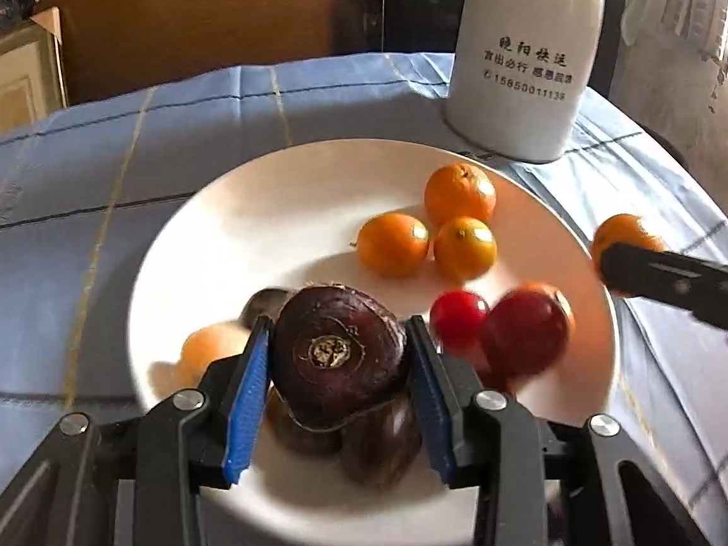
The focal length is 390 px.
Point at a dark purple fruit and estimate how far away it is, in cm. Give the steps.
Pixel: (338, 344)
Opposite edges: (274, 384), (395, 317)
Size in pixels = √((395 - 274)² + (384 - 317)²) = 138 px
Physical size ≈ 4.0 cm
Distance from the camera = focal length · physical size / size in pixels = 390 · 4.0 / 138 = 11.3 cm
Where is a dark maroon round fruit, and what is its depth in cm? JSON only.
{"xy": [528, 330], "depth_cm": 13.1}
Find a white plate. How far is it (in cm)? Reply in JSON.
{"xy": [281, 221], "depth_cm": 25.3}
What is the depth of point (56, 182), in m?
0.30
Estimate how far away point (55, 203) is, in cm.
27.9
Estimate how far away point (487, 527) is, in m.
0.04
